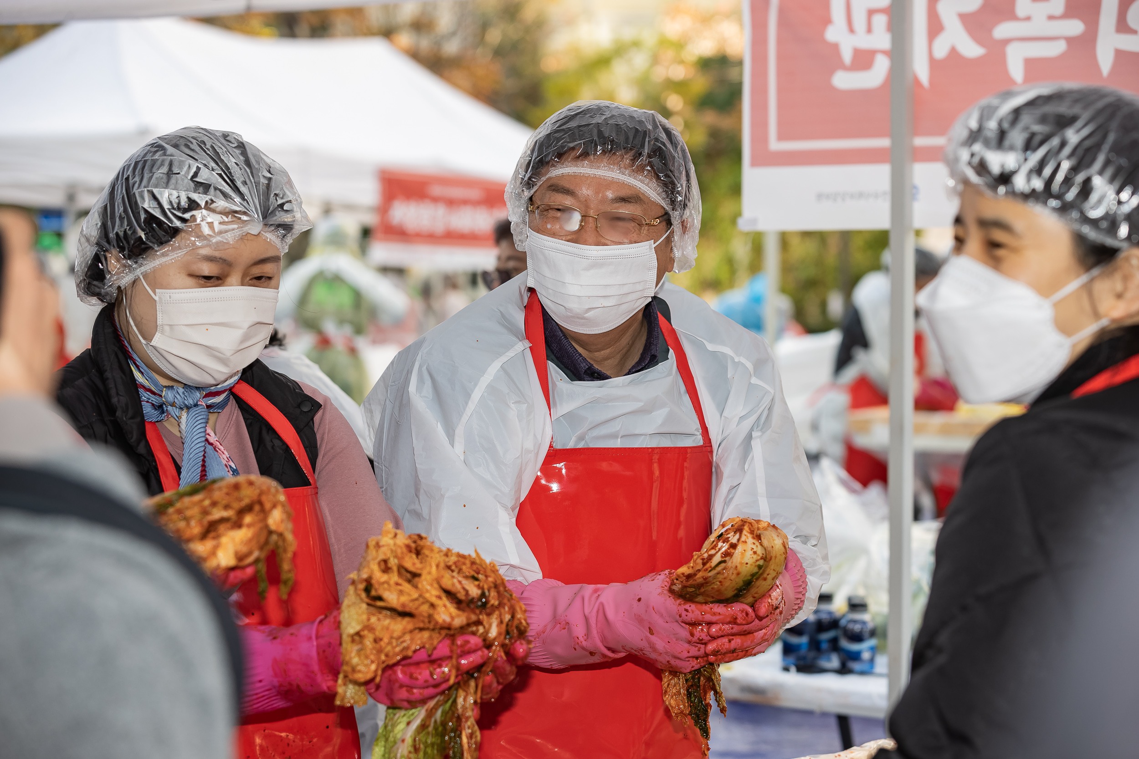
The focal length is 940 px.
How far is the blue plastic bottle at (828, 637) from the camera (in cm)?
345.9
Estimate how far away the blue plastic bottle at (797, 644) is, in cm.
341.6
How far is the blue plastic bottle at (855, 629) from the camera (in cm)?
341.2
